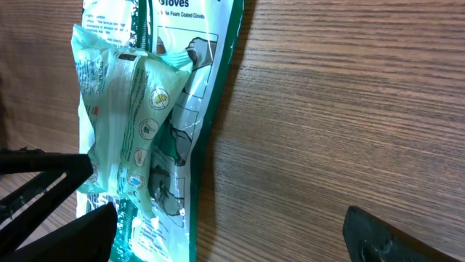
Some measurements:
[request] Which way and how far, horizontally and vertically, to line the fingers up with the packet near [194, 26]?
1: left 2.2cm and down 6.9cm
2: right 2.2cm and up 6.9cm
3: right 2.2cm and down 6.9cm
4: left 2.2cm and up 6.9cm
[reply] 4
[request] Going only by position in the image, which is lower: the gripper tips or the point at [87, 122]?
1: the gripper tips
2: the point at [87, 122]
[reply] 1
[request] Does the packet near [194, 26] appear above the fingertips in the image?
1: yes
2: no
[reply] 1
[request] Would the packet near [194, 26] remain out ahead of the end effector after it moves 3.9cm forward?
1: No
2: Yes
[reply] 2
